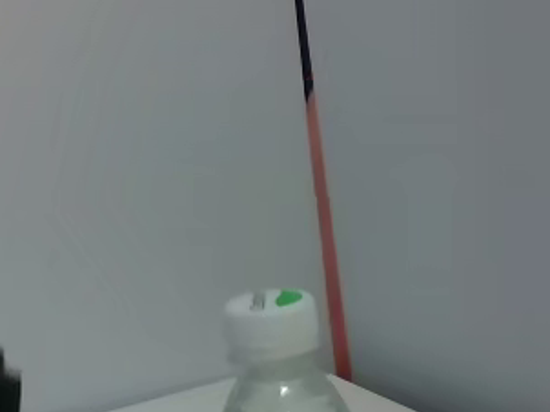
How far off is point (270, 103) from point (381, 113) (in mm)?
101

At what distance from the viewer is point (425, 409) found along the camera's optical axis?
2.712 feet

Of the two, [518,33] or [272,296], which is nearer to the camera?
[272,296]

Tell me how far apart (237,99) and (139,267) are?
0.486ft

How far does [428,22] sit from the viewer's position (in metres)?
0.73

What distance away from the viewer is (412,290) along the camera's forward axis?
811mm

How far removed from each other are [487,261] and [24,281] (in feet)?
1.06

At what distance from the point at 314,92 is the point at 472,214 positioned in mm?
202

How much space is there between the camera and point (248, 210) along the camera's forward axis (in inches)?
34.03

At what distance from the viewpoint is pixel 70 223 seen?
31.35 inches

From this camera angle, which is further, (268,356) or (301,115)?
(301,115)

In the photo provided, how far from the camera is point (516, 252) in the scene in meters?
0.70

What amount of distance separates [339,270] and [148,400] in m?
0.19

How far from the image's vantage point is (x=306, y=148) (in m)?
0.88

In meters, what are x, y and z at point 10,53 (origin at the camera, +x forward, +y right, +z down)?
(0.761, -0.183, -0.106)

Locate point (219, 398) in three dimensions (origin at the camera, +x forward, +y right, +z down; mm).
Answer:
(823, -41, 145)

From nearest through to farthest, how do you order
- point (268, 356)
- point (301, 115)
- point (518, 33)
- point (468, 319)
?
point (268, 356)
point (518, 33)
point (468, 319)
point (301, 115)

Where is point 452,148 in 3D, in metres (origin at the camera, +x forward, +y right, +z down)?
(0.734, 0.114, -0.036)

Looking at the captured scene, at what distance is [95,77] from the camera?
2.602ft

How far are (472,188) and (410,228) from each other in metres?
0.08

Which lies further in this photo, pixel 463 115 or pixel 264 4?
pixel 264 4

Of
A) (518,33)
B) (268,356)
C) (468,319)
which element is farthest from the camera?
(468,319)

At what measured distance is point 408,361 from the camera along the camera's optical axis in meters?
0.84
